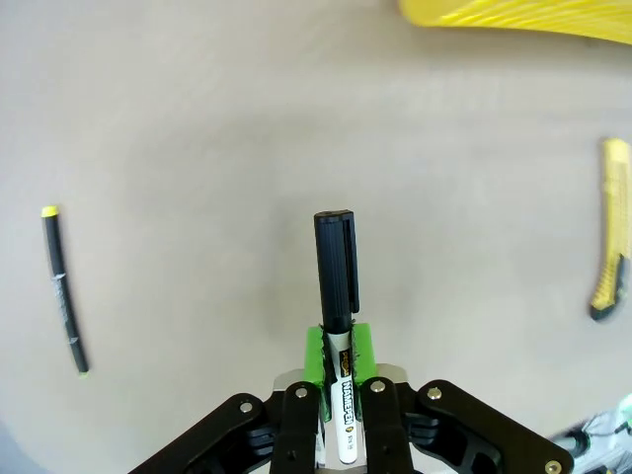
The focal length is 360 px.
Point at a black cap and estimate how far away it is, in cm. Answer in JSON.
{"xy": [333, 265], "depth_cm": 13.1}
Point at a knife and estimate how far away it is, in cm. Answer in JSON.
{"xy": [607, 282], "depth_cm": 20.7}
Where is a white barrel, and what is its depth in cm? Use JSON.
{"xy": [343, 420], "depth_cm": 14.6}
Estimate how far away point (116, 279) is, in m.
0.210
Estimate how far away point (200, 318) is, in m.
0.217
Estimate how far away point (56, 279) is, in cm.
20.2
